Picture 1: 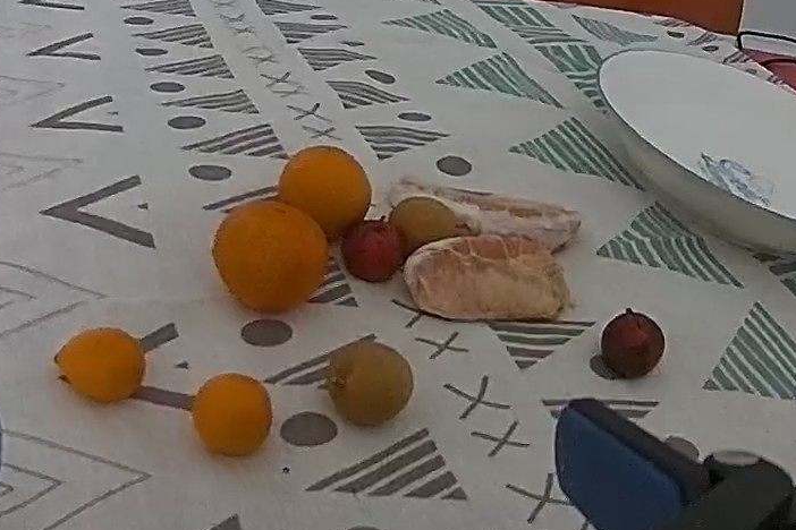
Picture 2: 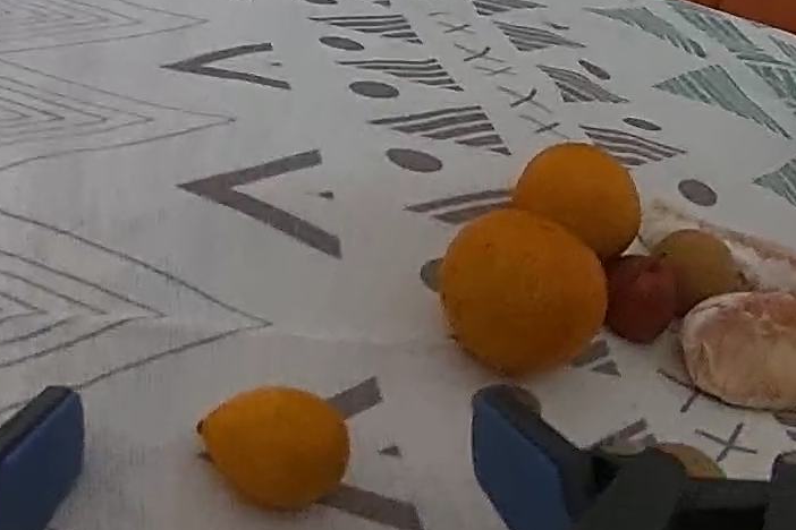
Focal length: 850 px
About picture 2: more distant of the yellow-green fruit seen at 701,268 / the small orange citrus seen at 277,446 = yellow-green fruit
